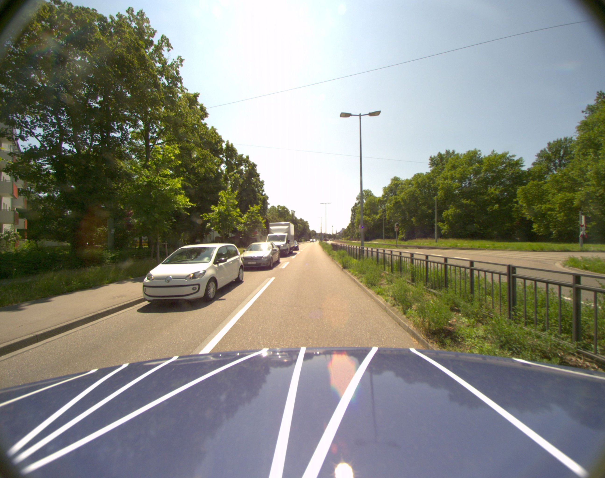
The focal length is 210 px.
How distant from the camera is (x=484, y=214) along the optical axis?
49140mm

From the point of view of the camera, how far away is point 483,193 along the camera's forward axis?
59273 millimetres

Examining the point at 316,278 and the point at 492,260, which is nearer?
the point at 316,278

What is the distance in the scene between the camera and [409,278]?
594 cm

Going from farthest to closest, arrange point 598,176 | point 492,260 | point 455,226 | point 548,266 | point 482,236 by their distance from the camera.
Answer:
point 455,226 > point 482,236 > point 598,176 > point 492,260 > point 548,266

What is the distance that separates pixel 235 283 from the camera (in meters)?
7.41

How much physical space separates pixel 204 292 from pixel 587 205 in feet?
157

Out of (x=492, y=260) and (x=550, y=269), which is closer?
(x=550, y=269)

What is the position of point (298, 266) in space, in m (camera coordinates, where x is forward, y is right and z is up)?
(12.91, -0.33, -1.52)

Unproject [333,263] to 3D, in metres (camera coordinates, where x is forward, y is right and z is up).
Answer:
(13.95, 1.96, -1.43)

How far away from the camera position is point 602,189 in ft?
89.7

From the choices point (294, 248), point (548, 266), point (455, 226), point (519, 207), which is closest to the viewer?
point (548, 266)

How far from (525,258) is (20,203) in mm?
51528

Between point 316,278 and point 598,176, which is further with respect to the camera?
point 598,176

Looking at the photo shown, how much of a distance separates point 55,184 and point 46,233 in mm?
49155

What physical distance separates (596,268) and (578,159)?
149 ft

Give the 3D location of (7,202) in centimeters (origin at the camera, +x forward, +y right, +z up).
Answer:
(2211, -3085, 399)

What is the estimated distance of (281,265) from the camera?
523 inches

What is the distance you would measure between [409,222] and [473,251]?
47.9 meters

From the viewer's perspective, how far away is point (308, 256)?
19441 mm

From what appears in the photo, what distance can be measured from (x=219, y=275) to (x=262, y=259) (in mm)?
4807

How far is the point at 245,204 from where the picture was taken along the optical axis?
37.8 meters

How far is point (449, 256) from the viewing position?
17878 mm
